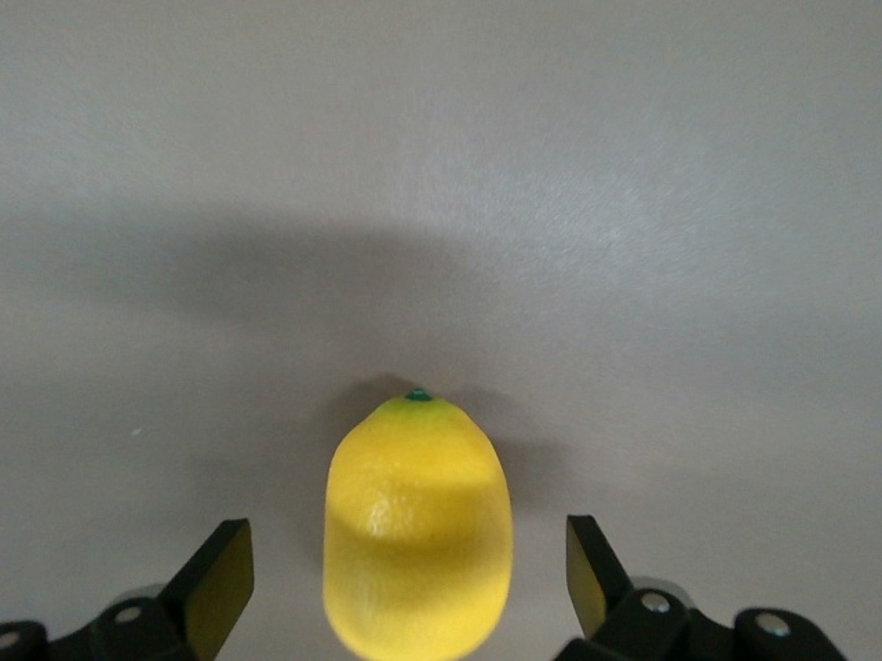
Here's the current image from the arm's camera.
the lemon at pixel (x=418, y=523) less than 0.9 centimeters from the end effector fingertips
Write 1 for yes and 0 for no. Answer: 0
